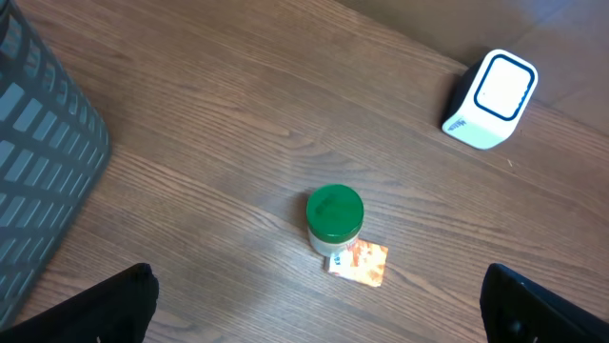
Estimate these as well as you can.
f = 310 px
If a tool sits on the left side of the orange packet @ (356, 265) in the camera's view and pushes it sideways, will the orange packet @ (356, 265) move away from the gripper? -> Yes
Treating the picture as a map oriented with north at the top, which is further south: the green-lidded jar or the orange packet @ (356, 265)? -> The orange packet
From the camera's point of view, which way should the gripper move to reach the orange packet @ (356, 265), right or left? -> Right
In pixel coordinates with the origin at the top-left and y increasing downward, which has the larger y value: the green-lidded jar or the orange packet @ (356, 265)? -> The orange packet
